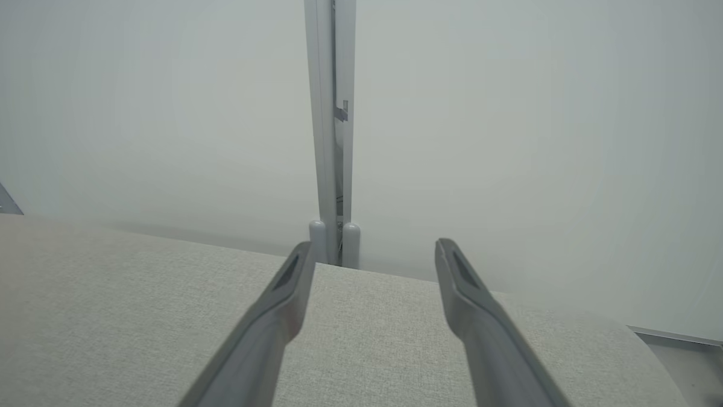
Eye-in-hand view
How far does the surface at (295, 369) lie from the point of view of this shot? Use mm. Roughly 249 mm
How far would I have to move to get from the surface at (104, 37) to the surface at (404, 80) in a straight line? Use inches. Roughly 21.0 in
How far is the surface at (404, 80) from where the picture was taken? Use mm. Roughly 467 mm
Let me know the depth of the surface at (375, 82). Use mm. Roughly 480 mm
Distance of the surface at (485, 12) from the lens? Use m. Roughly 0.396 m
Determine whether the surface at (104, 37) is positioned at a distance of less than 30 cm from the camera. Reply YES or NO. NO
